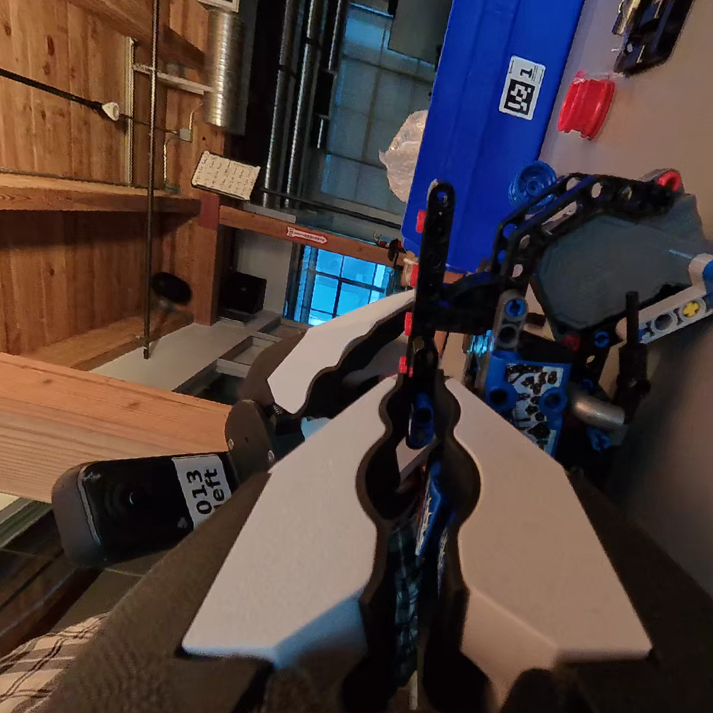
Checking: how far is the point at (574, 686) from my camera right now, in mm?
approximately 51 mm
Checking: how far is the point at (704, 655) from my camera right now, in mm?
approximately 52 mm
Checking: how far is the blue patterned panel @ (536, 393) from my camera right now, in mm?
approximately 129 mm
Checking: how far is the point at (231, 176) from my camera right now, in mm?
approximately 2952 mm
